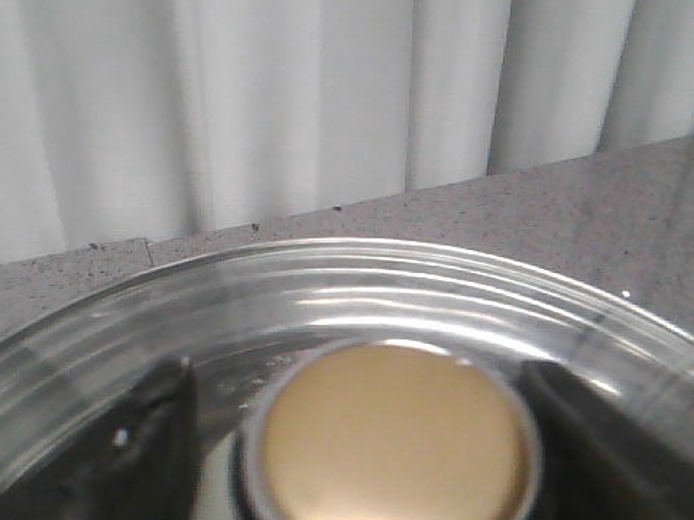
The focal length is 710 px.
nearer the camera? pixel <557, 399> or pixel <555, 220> In the depth comparison of pixel <557, 399> and pixel <555, 220>, the closer one is pixel <557, 399>.
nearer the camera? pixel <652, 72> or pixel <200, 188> In the depth comparison of pixel <652, 72> and pixel <200, 188>, the closer one is pixel <200, 188>.
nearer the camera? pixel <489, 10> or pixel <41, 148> In the depth comparison of pixel <489, 10> and pixel <41, 148>, the closer one is pixel <41, 148>.
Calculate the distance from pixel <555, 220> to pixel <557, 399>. The Euclidean distance from pixel <555, 220> to pixel <557, 399> measures 17.2 inches.
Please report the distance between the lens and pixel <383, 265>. In camera coordinates, pixel <383, 265> has a depth of 9.0 inches.
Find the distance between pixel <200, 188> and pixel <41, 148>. Pixel <200, 188> and pixel <41, 148> are 4.3 inches apart.
